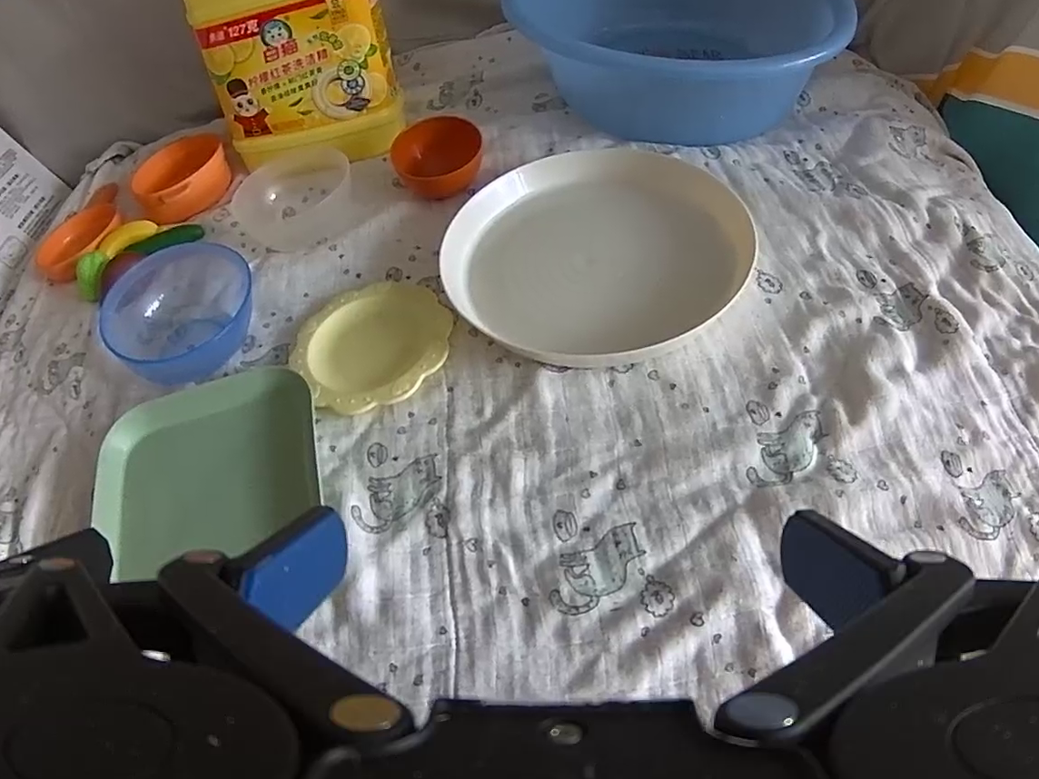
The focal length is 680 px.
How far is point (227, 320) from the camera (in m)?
0.41
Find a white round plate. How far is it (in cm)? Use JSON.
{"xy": [588, 258], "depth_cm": 41.3}
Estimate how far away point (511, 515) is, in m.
0.30
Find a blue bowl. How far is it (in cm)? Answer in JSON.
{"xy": [669, 33], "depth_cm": 58.3}
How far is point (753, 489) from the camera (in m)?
0.30
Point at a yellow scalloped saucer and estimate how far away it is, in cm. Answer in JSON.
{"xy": [366, 352], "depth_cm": 38.0}
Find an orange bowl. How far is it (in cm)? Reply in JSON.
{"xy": [432, 155], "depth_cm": 47.8}
